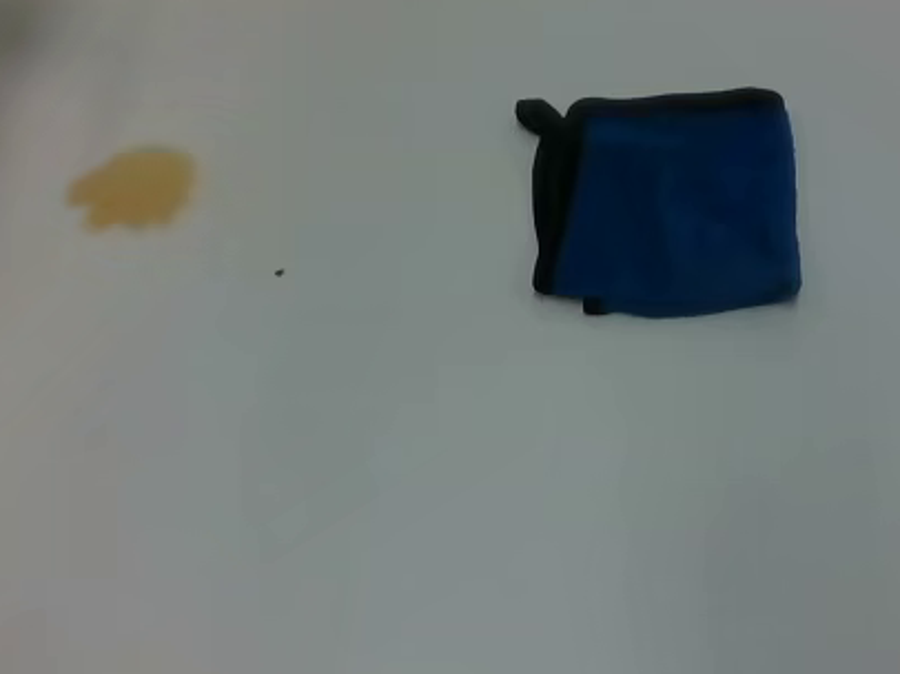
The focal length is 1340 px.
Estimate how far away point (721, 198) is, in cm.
58.7
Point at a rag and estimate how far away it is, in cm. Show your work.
Position in the image: (677, 198)
Opposite edges: (533, 212), (797, 198)
Apparent size = √((797 − 533)² + (212 − 198)²) = 264 px
True size ≈ 11.4 cm
Distance from the camera = focal length × true size ÷ apparent size = 1340 × 11.4 ÷ 264 = 57.9 cm
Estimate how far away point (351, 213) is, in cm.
60.5
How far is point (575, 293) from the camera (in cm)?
57.3
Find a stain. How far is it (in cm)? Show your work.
Position in the image: (131, 189)
Opposite edges: (67, 191), (195, 184)
Apparent size = √((195 − 67)² + (191 − 184)²) = 128 px
True size ≈ 5.8 cm
Distance from the camera = focal length × true size ÷ apparent size = 1340 × 5.8 ÷ 128 = 60.7 cm
